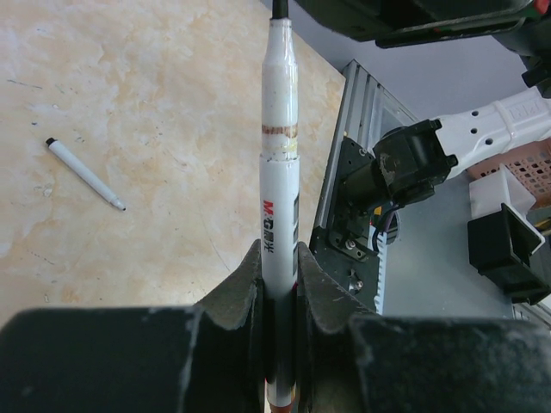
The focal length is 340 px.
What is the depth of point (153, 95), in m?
0.365
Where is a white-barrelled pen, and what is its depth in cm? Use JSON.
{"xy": [56, 146], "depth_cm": 28.1}
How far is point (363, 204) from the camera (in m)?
0.467
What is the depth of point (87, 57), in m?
0.335
